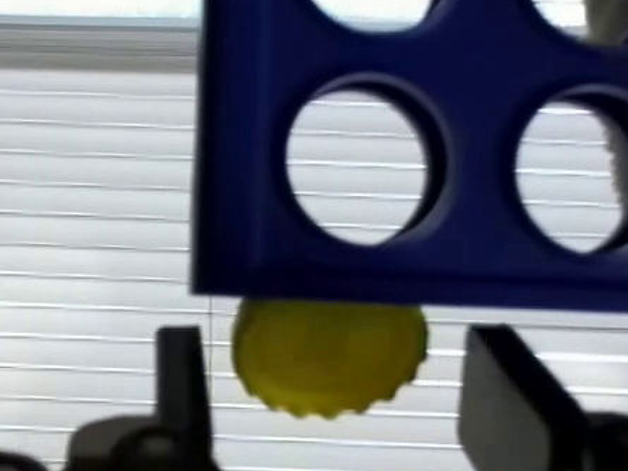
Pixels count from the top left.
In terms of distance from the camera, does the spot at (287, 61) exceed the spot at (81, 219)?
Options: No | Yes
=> No
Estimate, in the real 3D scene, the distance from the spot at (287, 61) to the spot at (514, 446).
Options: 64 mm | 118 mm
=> 64 mm
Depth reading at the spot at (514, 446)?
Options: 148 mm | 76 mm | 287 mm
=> 148 mm
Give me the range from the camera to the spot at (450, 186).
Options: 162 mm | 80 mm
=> 162 mm
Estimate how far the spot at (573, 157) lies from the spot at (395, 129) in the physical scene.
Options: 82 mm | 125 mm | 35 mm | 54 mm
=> 125 mm
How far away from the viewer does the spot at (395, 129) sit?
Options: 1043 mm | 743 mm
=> 743 mm
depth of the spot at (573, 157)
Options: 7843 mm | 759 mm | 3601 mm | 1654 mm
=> 759 mm
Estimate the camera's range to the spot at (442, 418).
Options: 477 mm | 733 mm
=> 733 mm
